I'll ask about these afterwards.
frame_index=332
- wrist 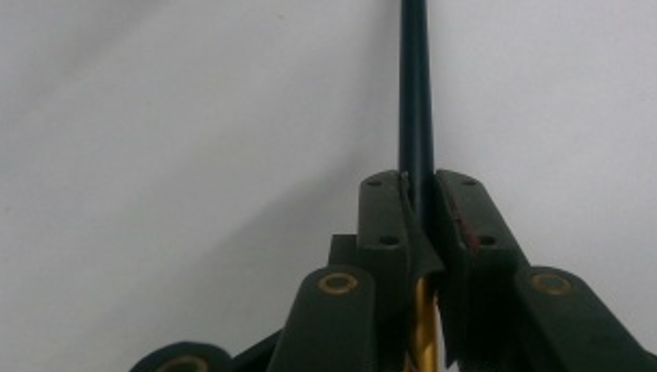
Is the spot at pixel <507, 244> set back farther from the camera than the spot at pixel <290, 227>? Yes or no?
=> No
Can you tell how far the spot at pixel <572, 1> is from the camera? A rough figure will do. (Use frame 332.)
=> 13 centimeters
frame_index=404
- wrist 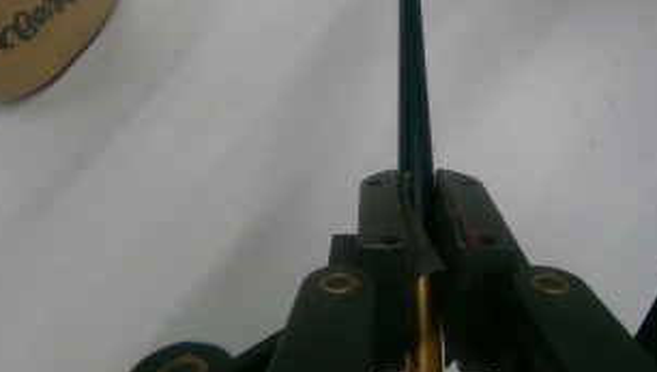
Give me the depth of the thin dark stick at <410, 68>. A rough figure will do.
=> 10 centimeters
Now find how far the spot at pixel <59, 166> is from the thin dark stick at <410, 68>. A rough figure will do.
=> 15 centimeters
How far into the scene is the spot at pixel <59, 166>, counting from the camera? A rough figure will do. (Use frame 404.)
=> 19 centimeters
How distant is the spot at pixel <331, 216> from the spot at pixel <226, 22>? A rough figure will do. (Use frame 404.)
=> 9 centimeters
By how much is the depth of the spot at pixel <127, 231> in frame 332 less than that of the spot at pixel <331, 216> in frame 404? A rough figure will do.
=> 5 centimeters
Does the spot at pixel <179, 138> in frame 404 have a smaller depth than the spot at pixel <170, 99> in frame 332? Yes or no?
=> No
